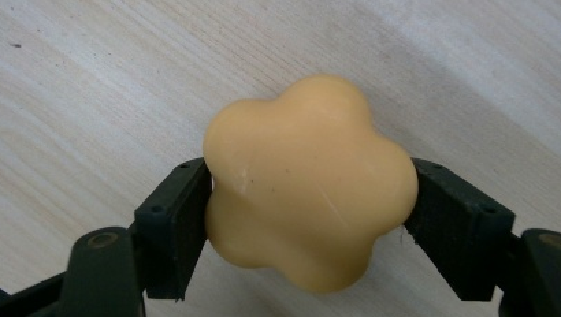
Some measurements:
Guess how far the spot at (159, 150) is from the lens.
Estimated at 123 millimeters.
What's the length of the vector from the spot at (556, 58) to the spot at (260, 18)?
Roughly 109 millimeters in a straight line.
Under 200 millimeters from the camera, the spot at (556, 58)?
yep
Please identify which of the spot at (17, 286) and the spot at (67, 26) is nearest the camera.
Pretty sure it's the spot at (67, 26).
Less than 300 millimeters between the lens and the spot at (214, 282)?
yep
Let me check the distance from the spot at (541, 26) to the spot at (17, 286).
About 243 millimeters, straight-line.
